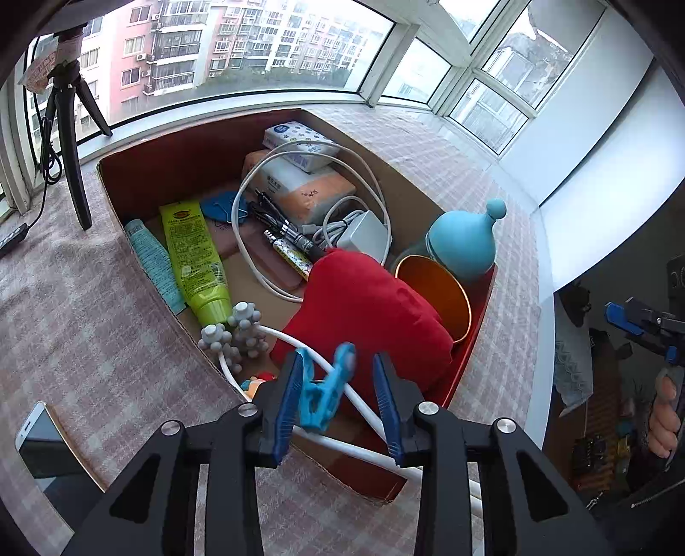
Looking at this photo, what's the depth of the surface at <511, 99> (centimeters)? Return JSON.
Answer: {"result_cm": 85.4}
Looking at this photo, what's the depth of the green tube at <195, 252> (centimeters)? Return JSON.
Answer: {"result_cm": 20.4}
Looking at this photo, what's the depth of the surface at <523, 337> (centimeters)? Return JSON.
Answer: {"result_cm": 35.1}
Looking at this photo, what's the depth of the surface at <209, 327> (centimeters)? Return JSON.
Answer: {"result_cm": 15.0}
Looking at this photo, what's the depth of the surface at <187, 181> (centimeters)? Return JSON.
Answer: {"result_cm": 22.4}
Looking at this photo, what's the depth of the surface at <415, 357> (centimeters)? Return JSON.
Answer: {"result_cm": 13.4}
